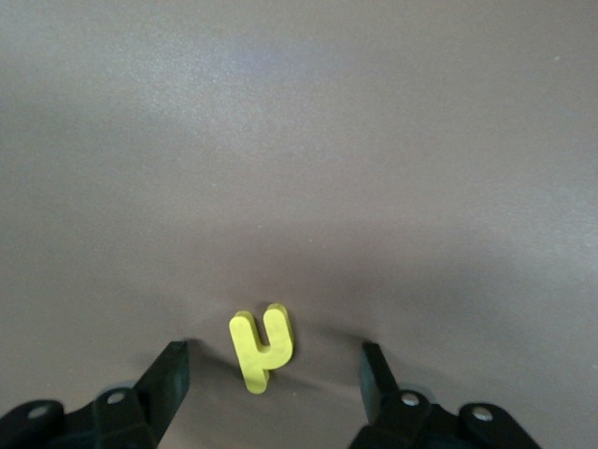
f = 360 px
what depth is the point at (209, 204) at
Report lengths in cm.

Approximately 14.8 cm.

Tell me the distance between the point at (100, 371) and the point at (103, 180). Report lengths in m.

approx 0.085 m

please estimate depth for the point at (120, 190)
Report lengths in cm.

The camera is 15.0 cm from the point at (120, 190).

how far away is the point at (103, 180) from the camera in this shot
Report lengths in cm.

Close to 15.0 cm.

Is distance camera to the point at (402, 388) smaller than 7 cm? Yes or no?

No.

